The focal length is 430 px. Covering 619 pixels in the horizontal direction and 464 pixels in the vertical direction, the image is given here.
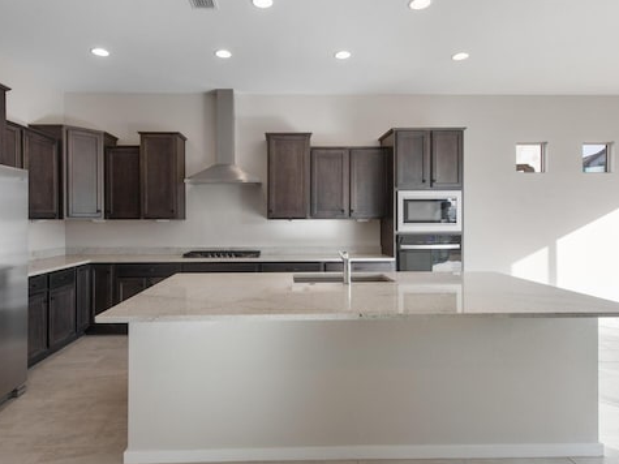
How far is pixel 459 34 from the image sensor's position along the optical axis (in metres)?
4.07

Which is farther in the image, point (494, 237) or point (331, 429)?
point (494, 237)

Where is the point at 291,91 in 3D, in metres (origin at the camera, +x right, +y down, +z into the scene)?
(-0.24, -1.80, 5.61)

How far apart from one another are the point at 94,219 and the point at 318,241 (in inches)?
109

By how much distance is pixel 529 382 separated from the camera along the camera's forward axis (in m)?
2.45

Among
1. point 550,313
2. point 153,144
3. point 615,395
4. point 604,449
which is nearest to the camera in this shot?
point 550,313

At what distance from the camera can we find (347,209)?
5394 millimetres

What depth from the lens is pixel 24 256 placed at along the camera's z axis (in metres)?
3.18

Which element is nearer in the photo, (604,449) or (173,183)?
(604,449)

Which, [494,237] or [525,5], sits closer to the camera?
[525,5]

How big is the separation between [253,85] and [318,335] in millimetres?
3871

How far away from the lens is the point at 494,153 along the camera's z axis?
595 cm

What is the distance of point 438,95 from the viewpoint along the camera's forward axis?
19.3ft

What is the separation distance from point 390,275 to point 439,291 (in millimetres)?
796

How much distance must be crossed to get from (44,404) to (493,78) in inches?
221

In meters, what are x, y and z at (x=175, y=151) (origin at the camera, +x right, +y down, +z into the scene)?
(-1.64, -0.97, 5.20)

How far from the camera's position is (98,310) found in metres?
4.87

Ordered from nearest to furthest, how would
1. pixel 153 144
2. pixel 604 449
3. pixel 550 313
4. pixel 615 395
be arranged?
pixel 550 313 → pixel 604 449 → pixel 615 395 → pixel 153 144

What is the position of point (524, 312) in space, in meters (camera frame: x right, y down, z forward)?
(0.98, 0.37, 2.03)

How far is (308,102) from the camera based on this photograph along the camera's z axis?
5.73 metres

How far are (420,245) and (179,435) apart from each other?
3628 millimetres

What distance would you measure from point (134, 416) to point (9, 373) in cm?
143

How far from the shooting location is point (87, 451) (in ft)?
7.83
